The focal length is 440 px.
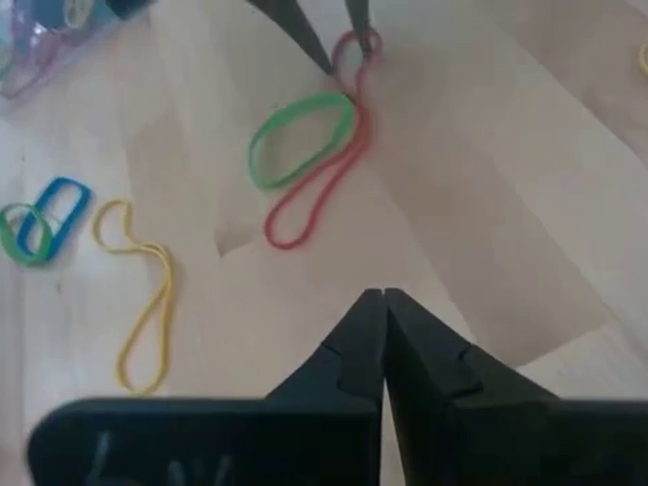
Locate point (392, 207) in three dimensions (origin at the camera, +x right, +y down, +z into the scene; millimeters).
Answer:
(32, -17, 206)

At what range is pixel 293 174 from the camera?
0.24 metres

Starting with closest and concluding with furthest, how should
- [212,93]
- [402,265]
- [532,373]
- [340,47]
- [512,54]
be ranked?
[532,373]
[402,265]
[512,54]
[340,47]
[212,93]

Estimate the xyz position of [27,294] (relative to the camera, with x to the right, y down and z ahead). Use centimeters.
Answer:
(-19.0, 3.3, 28.6)

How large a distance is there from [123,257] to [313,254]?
126mm

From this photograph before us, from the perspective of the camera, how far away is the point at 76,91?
0.37m

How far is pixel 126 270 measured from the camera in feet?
0.85

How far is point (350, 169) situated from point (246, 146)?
0.239 feet

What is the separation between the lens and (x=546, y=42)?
8.21 inches

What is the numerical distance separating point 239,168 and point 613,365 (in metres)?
0.20

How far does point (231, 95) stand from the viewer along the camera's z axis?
28.6cm

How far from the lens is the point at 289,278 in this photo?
0.696ft

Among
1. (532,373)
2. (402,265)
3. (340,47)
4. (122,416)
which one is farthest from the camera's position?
(340,47)

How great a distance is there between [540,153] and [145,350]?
0.21 metres

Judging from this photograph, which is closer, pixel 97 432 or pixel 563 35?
pixel 97 432

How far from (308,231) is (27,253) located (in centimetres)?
21.1

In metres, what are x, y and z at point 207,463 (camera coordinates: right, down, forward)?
(-0.009, 0.017, 0.035)

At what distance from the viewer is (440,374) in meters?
0.07

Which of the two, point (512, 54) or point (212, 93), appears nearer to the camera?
point (512, 54)

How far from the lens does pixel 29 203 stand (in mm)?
329

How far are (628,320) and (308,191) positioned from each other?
0.493ft

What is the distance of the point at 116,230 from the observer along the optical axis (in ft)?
0.91

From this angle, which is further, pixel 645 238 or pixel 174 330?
pixel 174 330
